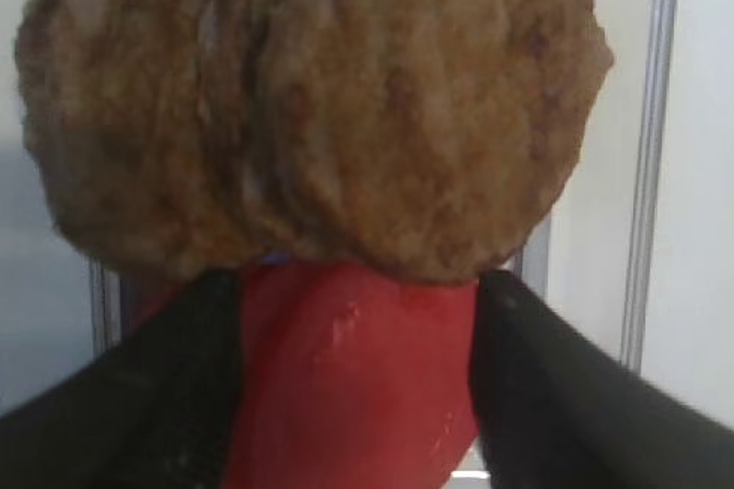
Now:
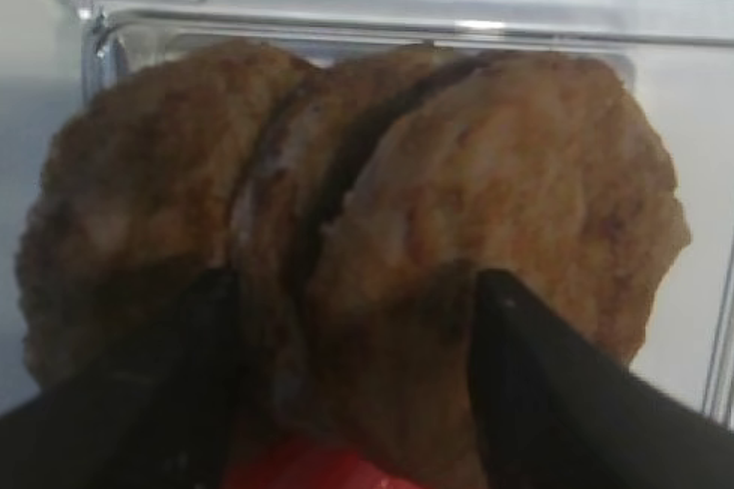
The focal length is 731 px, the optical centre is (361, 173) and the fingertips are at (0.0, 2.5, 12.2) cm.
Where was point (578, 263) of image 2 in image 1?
[506, 73]
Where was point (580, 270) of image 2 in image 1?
[508, 81]
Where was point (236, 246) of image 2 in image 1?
[204, 55]
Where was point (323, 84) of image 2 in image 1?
out of view
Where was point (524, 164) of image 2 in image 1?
out of view
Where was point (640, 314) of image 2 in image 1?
[572, 134]
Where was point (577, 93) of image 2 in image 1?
out of view
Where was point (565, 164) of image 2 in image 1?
out of view
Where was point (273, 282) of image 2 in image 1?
[236, 83]
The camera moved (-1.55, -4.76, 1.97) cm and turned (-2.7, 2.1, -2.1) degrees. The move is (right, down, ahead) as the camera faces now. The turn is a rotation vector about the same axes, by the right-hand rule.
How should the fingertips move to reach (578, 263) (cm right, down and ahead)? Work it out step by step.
Same point in image 1: (506, 73)
Lens distortion: small
With the camera's turn undone = (506, 73) rotated by (2.7, -2.1, 2.1) degrees = (483, 43)
Shift in y = 43 - 263 = -220 px
Pixels from centre = 43 - 173 = -130 px
Depth = (focal length * move down - pixels from centre * move ahead) / shift = (731 * (-4.76) - (-130) * 1.97) / (-220) = (-3479.56 - (-256.1)) / (-220) = -3223.46 / (-220) = 14.7 cm
Right of the camera = (x - centre x) * depth / focal length = (578 - 361) * 14.7 / 731 = 4.4 cm
Down from the camera = (y - centre y) * depth / focal length = (263 - 173) * 14.7 / 731 = 1.8 cm
From the fingertips = (right, down, depth) - fingertips = (4.4, 1.8, 14.7) - (0.0, 2.5, 12.2) = (4.4, -0.7, 2.5) cm
Between the fingers? no
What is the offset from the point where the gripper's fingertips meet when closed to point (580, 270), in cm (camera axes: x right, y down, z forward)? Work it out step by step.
Same point in image 1: (508, 81)
Lens distortion: small
With the camera's turn undone = (508, 81) rotated by (2.7, -2.1, 2.1) degrees = (485, 51)
Shift in y = 51 - 270 = -219 px
Pixels from centre = 51 - 173 = -122 px
Depth = (focal length * move down - pixels from centre * move ahead) / shift = (731 * (-4.76) - (-122) * 1.97) / (-219) = (-3479.56 - (-240.34)) / (-219) = -3239.22 / (-219) = 14.8 cm
Right of the camera = (x - centre x) * depth / focal length = (580 - 361) * 14.8 / 731 = 4.4 cm
Down from the camera = (y - centre y) * depth / focal length = (270 - 173) * 14.8 / 731 = 2.0 cm
From the fingertips = (right, down, depth) - fingertips = (4.4, 2.0, 14.8) - (0.0, 2.5, 12.2) = (4.4, -0.5, 2.6) cm
Between the fingers? no
